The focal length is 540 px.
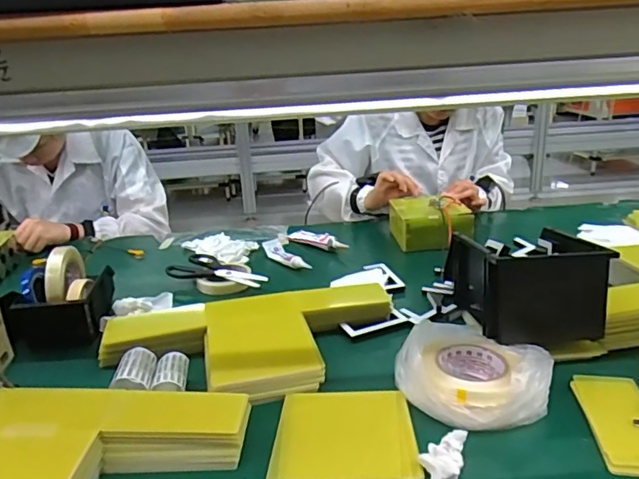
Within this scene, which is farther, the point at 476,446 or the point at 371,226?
the point at 371,226

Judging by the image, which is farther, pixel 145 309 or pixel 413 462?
pixel 145 309

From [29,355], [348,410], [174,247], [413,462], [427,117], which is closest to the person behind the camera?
[413,462]

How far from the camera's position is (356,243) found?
4.155ft

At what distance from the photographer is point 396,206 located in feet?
3.727

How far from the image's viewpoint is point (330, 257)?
1.115 meters

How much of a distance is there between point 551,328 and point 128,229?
0.994 metres

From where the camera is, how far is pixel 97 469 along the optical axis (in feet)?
1.818

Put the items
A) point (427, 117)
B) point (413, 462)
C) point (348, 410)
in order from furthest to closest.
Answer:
point (427, 117)
point (348, 410)
point (413, 462)

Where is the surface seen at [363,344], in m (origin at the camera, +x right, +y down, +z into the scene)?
(0.064, 0.154, 0.790)

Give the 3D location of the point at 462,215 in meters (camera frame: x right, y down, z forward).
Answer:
(0.278, -0.047, 1.047)

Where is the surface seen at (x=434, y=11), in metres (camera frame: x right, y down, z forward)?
(0.090, -0.180, 0.424)

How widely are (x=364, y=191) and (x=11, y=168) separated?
87.5 cm

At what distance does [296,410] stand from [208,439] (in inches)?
4.56

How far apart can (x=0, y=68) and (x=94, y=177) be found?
37.80 inches

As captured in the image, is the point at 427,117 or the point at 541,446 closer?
the point at 541,446

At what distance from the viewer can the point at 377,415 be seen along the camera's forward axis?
62.4 centimetres

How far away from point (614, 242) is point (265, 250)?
672 millimetres

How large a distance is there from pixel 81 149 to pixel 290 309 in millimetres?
828

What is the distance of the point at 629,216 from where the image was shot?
1136mm

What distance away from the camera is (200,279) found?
0.981m

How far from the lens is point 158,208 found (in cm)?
138.6

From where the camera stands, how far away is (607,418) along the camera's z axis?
23.39 inches
